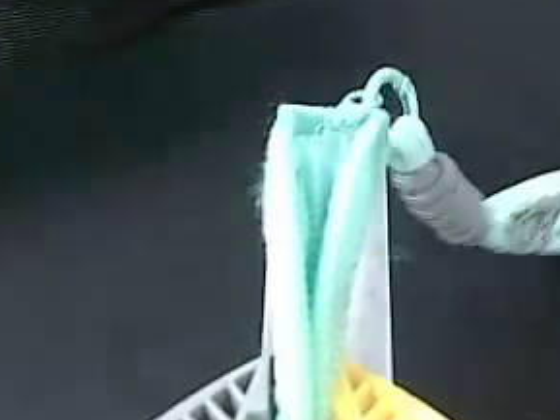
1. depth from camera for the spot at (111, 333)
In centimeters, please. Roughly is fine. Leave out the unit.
33
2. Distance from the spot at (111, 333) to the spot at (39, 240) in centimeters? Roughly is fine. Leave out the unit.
6
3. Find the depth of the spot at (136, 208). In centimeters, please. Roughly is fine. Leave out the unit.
36
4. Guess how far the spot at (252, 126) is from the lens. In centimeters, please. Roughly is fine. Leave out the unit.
36
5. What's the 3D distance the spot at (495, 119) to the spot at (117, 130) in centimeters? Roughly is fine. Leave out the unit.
16
